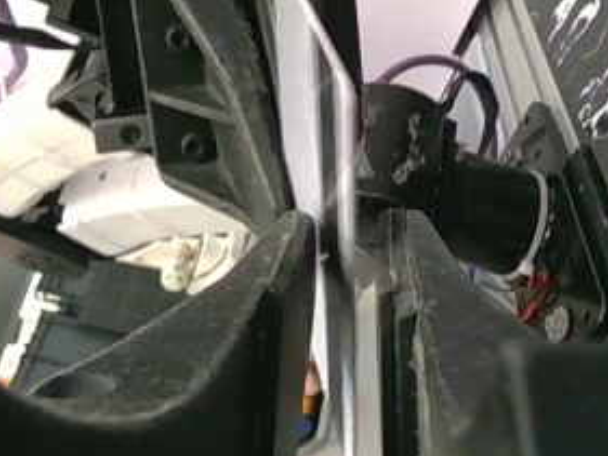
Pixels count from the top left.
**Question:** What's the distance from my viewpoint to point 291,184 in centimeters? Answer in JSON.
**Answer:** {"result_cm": 17.5}

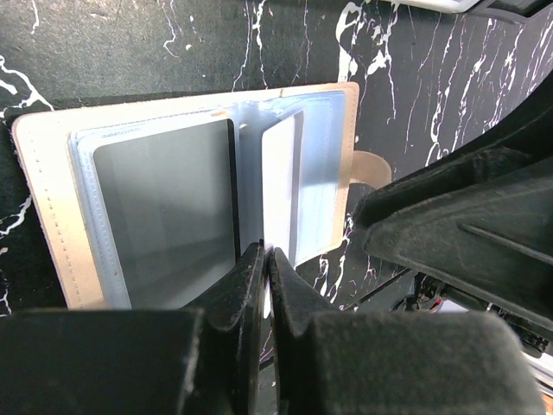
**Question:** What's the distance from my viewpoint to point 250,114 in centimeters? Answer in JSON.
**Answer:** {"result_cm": 13.7}

